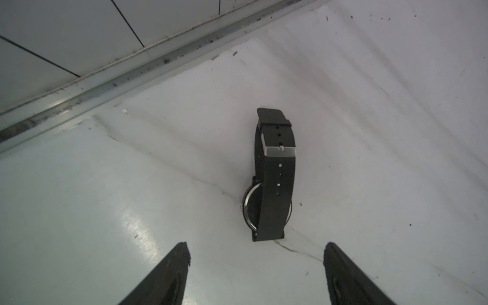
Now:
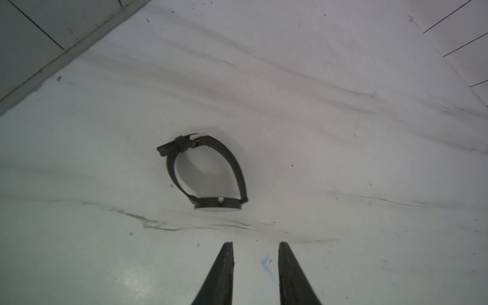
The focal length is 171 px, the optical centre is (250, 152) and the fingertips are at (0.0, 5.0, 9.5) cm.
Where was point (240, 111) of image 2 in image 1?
[382, 148]
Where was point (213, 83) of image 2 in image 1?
[366, 109]
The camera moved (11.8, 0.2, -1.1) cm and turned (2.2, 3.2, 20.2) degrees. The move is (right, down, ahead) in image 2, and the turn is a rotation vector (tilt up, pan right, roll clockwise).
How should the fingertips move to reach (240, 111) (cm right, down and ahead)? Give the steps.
Same point in image 1: (382, 148)
Lens distortion: small
Corrected for the turn = (382, 148) rotated by (-2.2, -3.2, -20.2) degrees = (359, 113)
Disparity in x = 359 - 240 = 119 px
Pixels from centre = 359 - 250 = 109 px
Depth = (focal length * move right - pixels from centre * move ahead) / disparity = (171 * 11.8 - 109 * (-1.1)) / 119 = (2017.8 - (-119.9)) / 119 = 2137.7 / 119 = 18.0 cm
Right of the camera ≈ -1.0 cm
Down from the camera ≈ -4.1 cm
Offset = (right, down, depth) - fingertips = (-1.0, -4.1, 18.0) - (0.0, 5.0, 9.5) = (-1.0, -9.1, 8.5) cm
Is that point where the fingertips would close? no
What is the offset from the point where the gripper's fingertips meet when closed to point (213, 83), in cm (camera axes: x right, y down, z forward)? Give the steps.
Same point in image 1: (366, 109)
Lens distortion: small
Corrected for the turn = (366, 109) rotated by (-2.2, -3.2, -20.2) degrees = (332, 83)
Disparity in x = 332 - 213 = 119 px
Pixels from centre = 332 - 250 = 82 px
Depth = (focal length * move right - pixels from centre * move ahead) / disparity = (171 * 11.8 - 82 * (-1.1)) / 119 = (2017.8 - (-90.2)) / 119 = 2108 / 119 = 17.7 cm
Right of the camera ≈ -3.8 cm
Down from the camera ≈ -6.7 cm
Offset = (right, down, depth) - fingertips = (-3.8, -6.7, 17.7) - (0.0, 5.0, 9.5) = (-3.8, -11.7, 8.2) cm
Is that point where the fingertips would close? no
